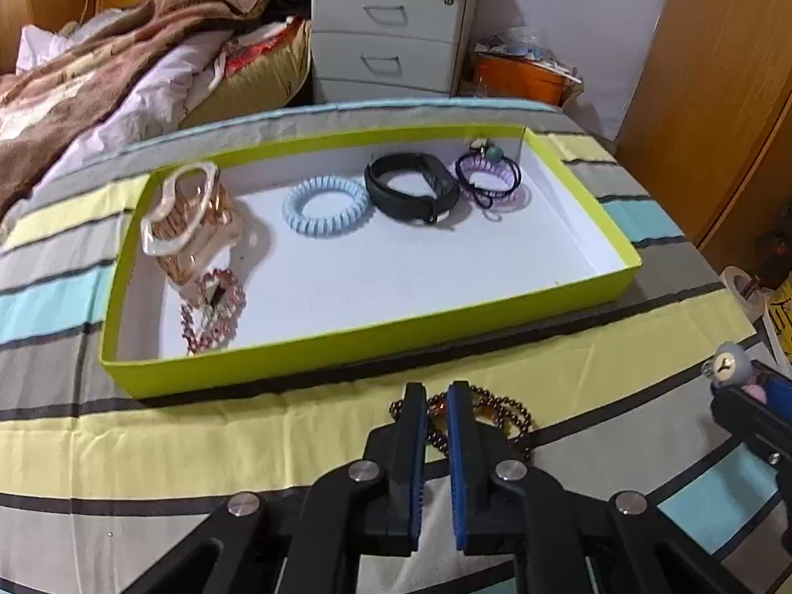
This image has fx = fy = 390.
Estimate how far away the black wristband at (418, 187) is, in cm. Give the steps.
Actual size ≈ 6.1 cm
Opposite edges: (364, 181), (460, 193)
Size in pixels = sqrt((460 - 364)^2 + (193 - 181)^2) = 97 px
Distance from the camera = focal length * actual size / size in pixels = 390 * 6.1 / 97 = 24.5 cm
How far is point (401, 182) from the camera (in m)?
0.261
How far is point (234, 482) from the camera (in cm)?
13.3
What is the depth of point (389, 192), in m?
0.227
